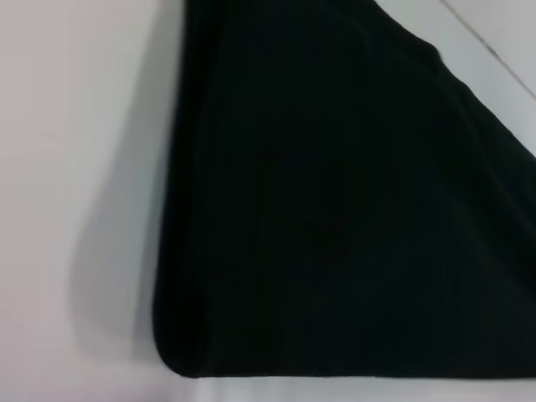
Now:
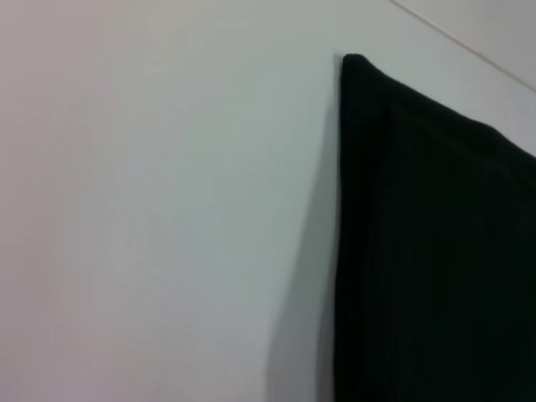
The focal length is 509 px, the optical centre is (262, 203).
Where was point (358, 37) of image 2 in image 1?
out of view
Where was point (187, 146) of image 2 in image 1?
out of view
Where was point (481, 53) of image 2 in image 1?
out of view
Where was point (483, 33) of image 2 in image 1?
out of view
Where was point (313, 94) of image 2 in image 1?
out of view
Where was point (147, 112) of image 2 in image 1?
out of view
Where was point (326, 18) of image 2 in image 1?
out of view
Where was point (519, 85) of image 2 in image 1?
out of view
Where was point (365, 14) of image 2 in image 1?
out of view
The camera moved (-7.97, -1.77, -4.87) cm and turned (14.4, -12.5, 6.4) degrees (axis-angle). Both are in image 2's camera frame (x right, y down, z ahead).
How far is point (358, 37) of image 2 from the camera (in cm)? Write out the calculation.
In image 1: out of view, so can't triangulate
Estimated depth ≈ 31.4 cm
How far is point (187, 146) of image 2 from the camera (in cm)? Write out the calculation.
In image 1: out of view, so can't triangulate
Estimated depth ≈ 21.6 cm
